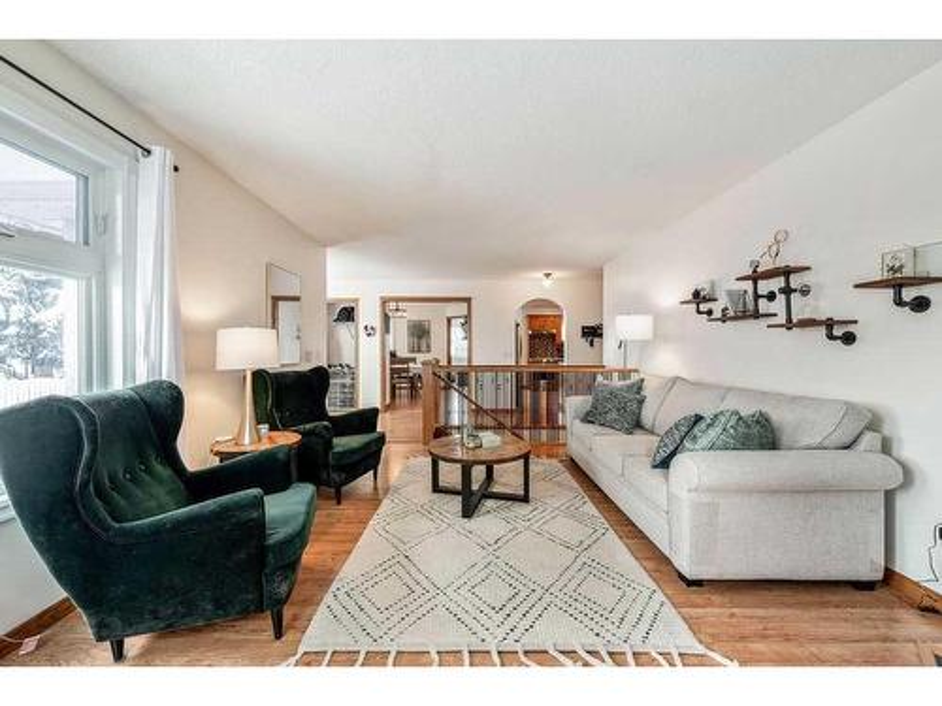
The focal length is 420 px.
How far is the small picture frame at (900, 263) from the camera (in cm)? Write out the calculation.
Edge pixels: (880, 261), (915, 261)
Actual size ~ 16.1 cm
Size in the image = 915 - 880 = 35 px
Depth = focal length * actual size / size in the image = 420 * 16.1 / 35 = 193.2 cm
